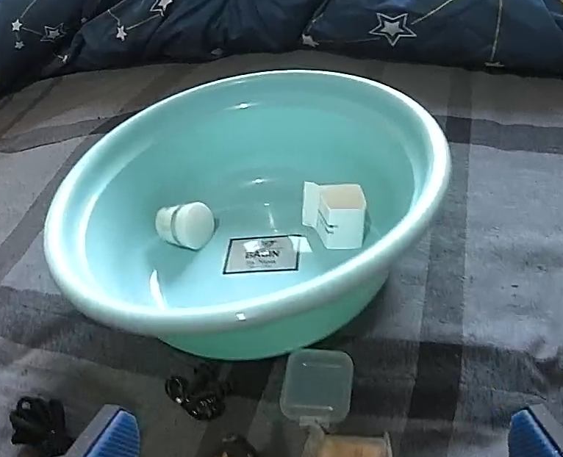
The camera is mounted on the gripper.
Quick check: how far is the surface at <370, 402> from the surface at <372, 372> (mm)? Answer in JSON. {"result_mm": 21}
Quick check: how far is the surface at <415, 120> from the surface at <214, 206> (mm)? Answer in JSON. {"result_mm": 191}
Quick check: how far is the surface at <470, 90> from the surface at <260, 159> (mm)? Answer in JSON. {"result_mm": 291}
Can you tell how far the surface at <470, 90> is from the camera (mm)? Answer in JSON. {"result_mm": 507}
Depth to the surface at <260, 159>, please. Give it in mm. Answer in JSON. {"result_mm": 405}
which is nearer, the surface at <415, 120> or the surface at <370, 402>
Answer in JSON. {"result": "surface at <370, 402>"}
